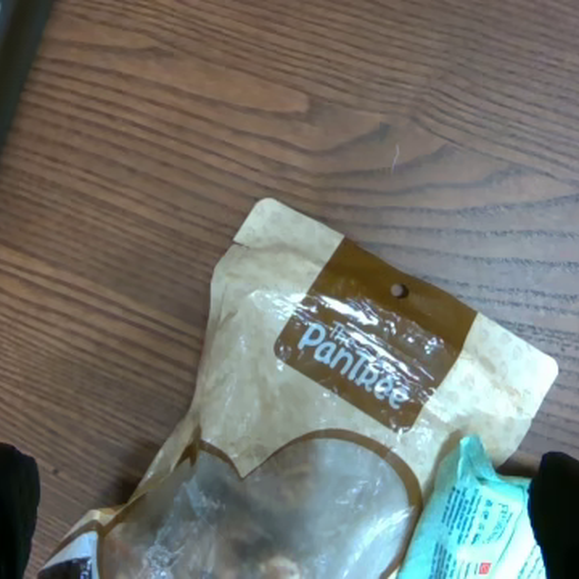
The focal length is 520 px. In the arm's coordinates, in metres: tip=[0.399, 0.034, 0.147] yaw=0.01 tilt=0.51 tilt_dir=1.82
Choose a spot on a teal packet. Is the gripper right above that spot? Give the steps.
Teal packet: pixel (475, 541)
Going straight down, the gripper lands at: (314, 382)
Error right in the image ≈ 0.064 m
Error up in the image ≈ -0.060 m
Image right, in the arm's axes = (cos(yaw), sin(yaw)) = (cos(0.01), sin(0.01)) = (1.000, 0.010)
Image up, in the arm's axes = (-sin(yaw), cos(yaw)) = (-0.010, 1.000)
Move = error right × image right + error up × image up = 0.064 × (1.000, 0.010) + (-0.060) × (-0.010, 1.000) = (0.065, -0.059) m
Target = tip + move = (0.399, 0.034) + (0.065, -0.059) = (0.464, -0.025) m
Distance to move = √(0.065² + (-0.059)²) = 0.088 m
Lined up (within 0.02 m)? 0.088 ≥ 0.02, so no
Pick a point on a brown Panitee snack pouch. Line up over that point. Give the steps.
Brown Panitee snack pouch: pixel (357, 370)
Going straight down, the gripper lands at: (314, 382)
Error right in the image ≈ 0.018 m
Error up in the image ≈ 0.005 m
Image right, in the arm's axes = (cos(yaw), sin(yaw)) = (cos(0.01), sin(0.01)) = (1.000, 0.010)
Image up, in the arm's axes = (-sin(yaw), cos(yaw)) = (-0.010, 1.000)
Move = error right × image right + error up × image up = 0.018 × (1.000, 0.010) + 0.005 × (-0.010, 1.000) = (0.018, 0.005) m
Target = tip + move = (0.399, 0.034) + (0.018, 0.005) = (0.417, 0.039) m
Distance to move = √(0.018² + 0.005²) = 0.019 m
Lined up before moving (within 0.02 m)? 0.019 < 0.02, so yes
